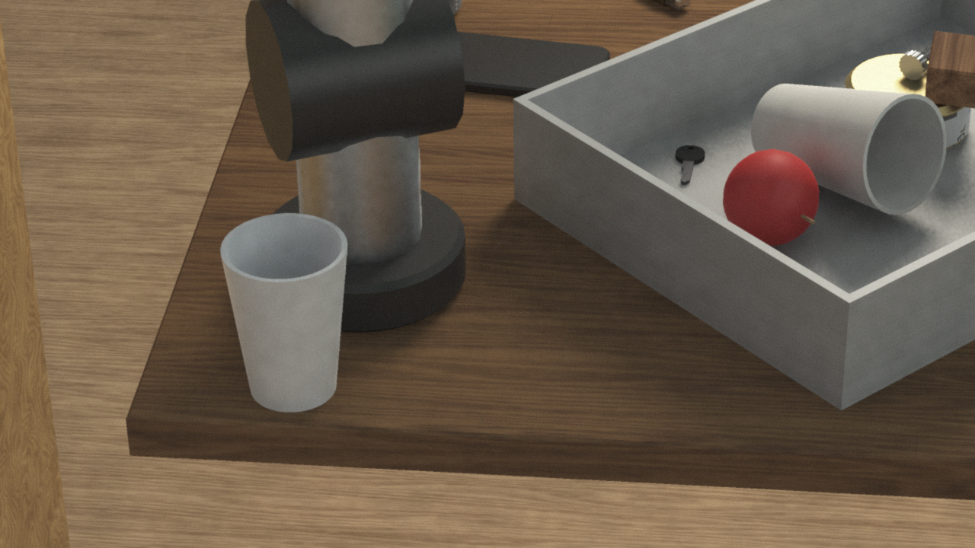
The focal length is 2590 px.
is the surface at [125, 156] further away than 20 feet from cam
No
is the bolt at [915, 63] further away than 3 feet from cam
Yes
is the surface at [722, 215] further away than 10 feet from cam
No
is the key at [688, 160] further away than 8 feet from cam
No
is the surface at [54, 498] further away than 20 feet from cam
No
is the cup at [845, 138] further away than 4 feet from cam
Yes
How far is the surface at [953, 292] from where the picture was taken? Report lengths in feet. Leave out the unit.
5.0
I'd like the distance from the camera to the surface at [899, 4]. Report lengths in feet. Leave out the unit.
6.1
